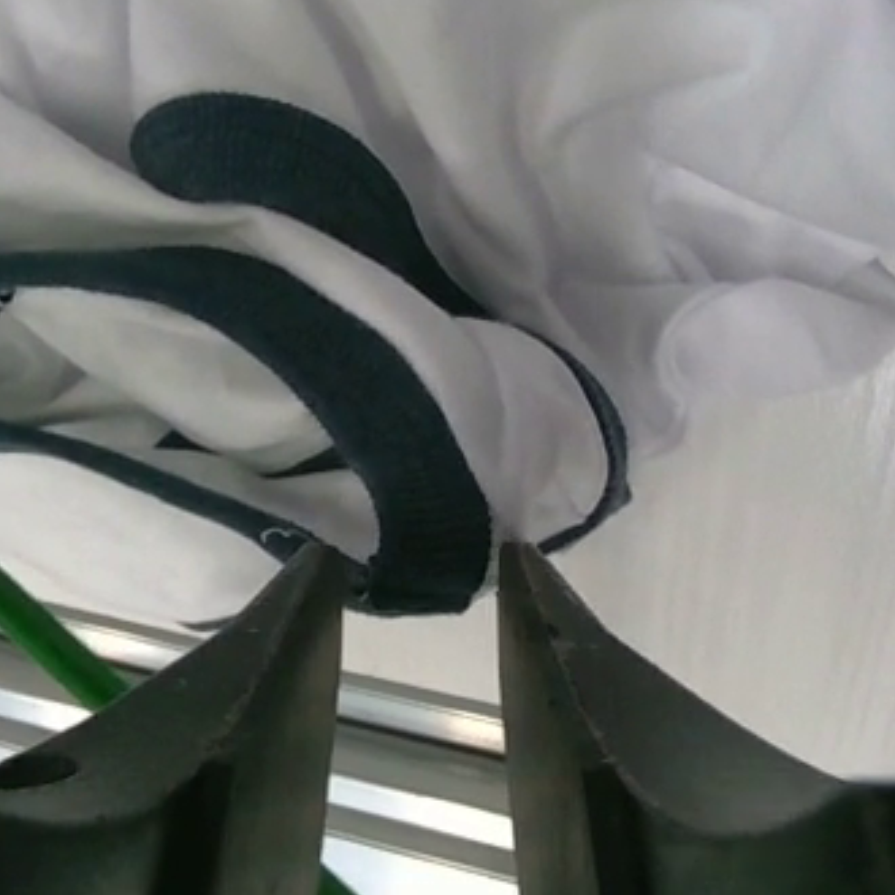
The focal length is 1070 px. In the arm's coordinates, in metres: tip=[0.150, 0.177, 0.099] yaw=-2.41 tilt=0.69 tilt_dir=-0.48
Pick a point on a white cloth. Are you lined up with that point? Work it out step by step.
White cloth: at (682, 33)
Where the gripper would land if lowered straight down: (418, 560)
Offset right in the image ≈ 0.030 m
Offset up in the image ≈ 0.072 m
Image right, in the arm's axes = (cos(yaw), sin(yaw)) = (cos(-2.41), sin(-2.41)) = (-0.744, -0.668)
Image up, in the arm's axes = (-sin(yaw), cos(yaw)) = (0.668, -0.744)
Move = offset right · image right + offset up · image up = 0.030 · (-0.744, -0.668) + 0.072 · (0.668, -0.744) = (0.026, -0.074) m
Goal = tip + move = (0.150, 0.177) + (0.026, -0.074) = (0.176, 0.103) m
Distance to move = √(0.026² + (-0.074)²) = 0.078 m
Lined up (within 0.02 m)? 0.078 ≥ 0.02, so no
